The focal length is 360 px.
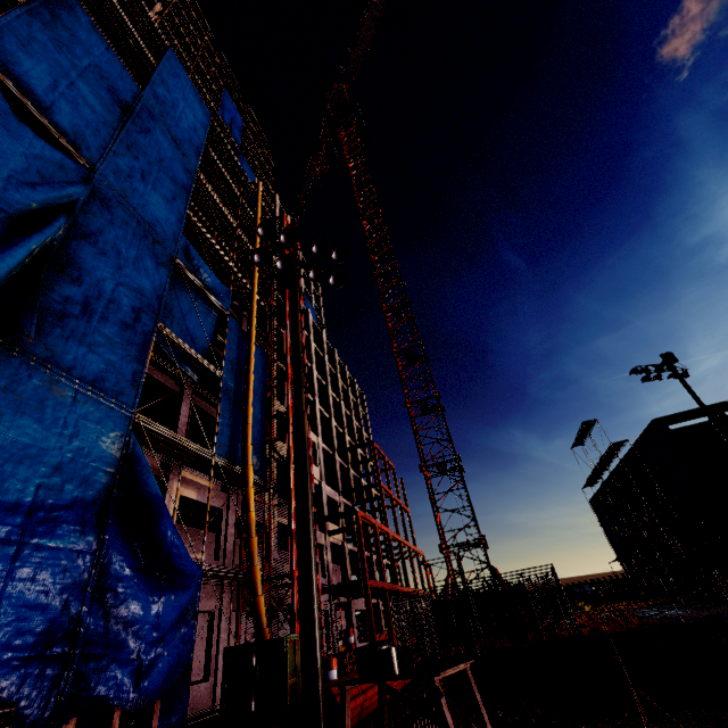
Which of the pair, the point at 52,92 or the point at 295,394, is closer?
the point at 295,394

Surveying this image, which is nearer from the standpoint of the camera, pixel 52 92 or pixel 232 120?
pixel 52 92

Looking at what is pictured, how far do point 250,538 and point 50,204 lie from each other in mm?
12759

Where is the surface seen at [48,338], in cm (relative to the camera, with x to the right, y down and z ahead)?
(-832, -67, 959)

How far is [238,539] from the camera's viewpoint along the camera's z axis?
78.3 ft

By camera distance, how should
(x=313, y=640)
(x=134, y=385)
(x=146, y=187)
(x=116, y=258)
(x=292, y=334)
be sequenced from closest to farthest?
(x=313, y=640)
(x=292, y=334)
(x=134, y=385)
(x=116, y=258)
(x=146, y=187)

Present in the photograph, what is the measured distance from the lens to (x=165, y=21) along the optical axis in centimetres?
3556

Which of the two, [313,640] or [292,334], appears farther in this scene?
[292,334]

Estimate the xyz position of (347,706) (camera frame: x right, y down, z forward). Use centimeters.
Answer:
(-21, 428, 454)

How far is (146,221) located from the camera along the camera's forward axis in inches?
591

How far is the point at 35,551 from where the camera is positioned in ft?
26.0

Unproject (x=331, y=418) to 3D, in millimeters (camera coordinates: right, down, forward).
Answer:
(-3323, 5539, 37312)

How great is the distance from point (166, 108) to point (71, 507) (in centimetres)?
2061

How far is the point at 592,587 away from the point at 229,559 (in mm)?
15787

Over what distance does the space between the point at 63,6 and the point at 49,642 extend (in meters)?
21.3

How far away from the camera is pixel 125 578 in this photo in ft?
31.1

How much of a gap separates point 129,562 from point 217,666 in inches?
297

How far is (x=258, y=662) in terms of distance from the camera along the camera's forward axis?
10.2 metres

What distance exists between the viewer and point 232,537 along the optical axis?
669 inches

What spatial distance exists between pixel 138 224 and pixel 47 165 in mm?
3567

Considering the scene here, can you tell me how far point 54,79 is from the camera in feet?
41.1

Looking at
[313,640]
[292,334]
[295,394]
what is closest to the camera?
[313,640]

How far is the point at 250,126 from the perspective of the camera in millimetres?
49344
